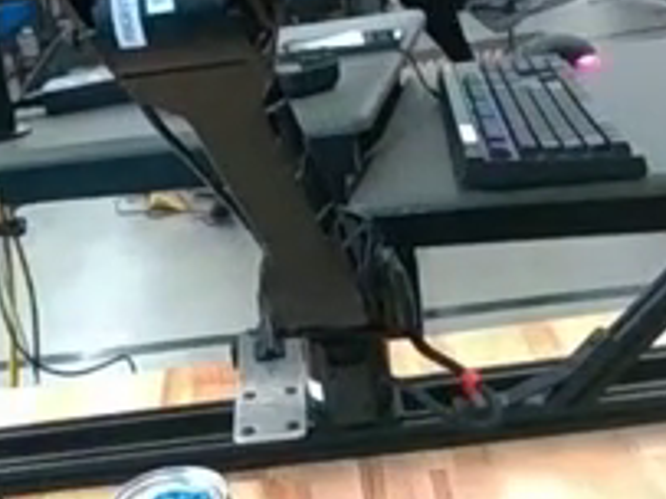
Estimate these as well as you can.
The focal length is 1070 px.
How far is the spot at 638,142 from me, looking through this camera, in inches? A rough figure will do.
Around 42 in
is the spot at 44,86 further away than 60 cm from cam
Yes
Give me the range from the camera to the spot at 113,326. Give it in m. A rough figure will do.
Around 3.10 m
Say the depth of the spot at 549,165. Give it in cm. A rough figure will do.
Around 100 cm
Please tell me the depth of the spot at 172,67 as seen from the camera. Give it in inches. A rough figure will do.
Around 18 in
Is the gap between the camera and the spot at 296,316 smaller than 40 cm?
No
